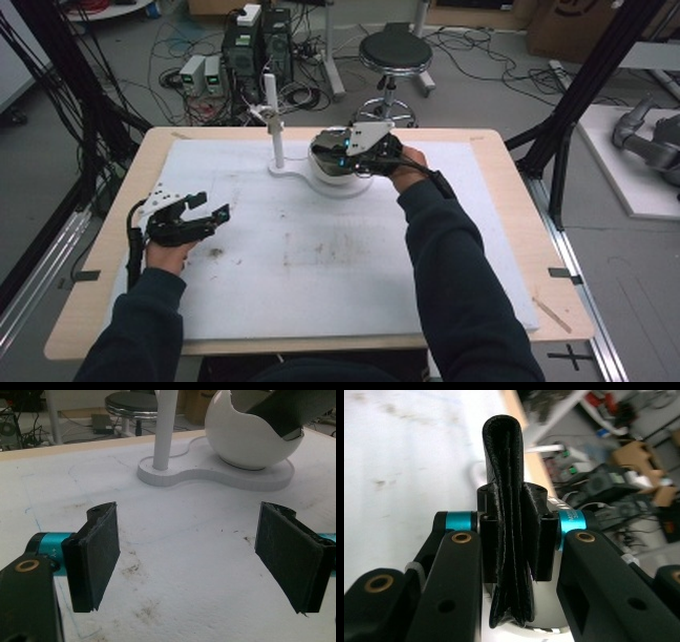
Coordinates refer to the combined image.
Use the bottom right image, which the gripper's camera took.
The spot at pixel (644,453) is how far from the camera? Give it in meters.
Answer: Maybe 2.53 m.
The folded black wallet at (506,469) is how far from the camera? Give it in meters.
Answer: Maybe 0.11 m.
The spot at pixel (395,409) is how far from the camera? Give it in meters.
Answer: Maybe 0.30 m.
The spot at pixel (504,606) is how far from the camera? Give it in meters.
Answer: Maybe 0.10 m.
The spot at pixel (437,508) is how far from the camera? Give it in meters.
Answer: Maybe 0.27 m.
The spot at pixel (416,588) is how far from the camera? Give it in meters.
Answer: Maybe 0.07 m.
